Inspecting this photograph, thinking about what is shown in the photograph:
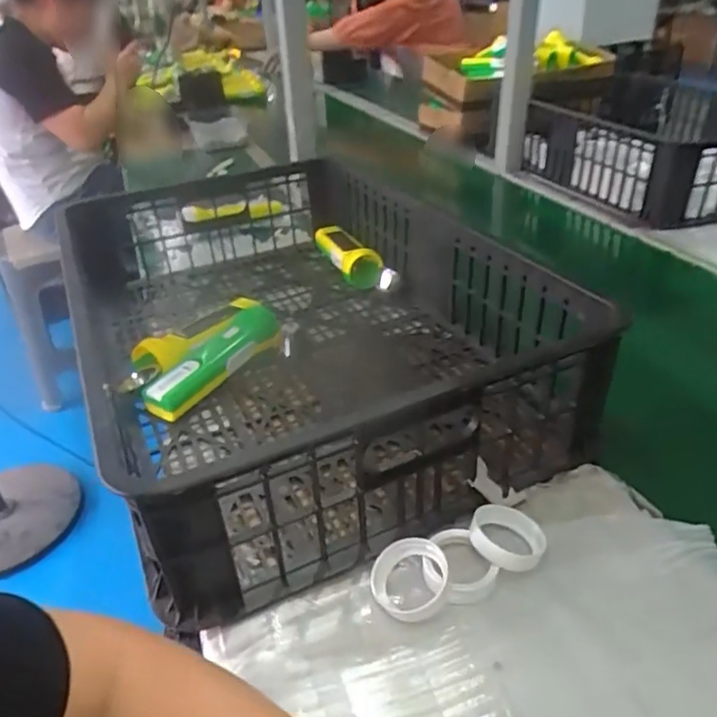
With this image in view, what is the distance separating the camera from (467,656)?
1.224 feet

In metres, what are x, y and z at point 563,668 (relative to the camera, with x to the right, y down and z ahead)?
(0.126, 0.190, 0.365)

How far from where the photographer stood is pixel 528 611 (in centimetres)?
39.7

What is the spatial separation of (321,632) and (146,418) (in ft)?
0.960

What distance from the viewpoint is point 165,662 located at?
0.954ft

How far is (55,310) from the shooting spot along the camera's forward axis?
6.293 ft

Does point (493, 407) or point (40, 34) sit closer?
point (493, 407)

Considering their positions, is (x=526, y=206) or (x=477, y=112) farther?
(x=477, y=112)

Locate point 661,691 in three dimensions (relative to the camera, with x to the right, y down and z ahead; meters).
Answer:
(0.179, 0.196, 0.350)

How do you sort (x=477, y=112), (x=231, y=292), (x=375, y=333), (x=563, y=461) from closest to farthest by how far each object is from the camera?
(x=563, y=461)
(x=375, y=333)
(x=231, y=292)
(x=477, y=112)

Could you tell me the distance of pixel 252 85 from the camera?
1.970 m

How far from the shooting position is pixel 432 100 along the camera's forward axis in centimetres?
141.2

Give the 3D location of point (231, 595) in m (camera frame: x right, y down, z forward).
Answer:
(-0.086, 0.160, 0.402)

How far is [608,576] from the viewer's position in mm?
411

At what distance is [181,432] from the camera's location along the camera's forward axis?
55.9 centimetres

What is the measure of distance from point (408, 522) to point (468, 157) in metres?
1.176

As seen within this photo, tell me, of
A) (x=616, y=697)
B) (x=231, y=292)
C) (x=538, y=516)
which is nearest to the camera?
(x=616, y=697)

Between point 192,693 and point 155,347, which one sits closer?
point 192,693

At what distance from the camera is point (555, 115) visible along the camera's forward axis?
1.130 metres

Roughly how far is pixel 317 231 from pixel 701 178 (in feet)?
2.031

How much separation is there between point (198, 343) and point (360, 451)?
1.018 ft

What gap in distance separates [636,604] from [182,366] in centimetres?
43.2

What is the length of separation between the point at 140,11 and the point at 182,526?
2.554 m
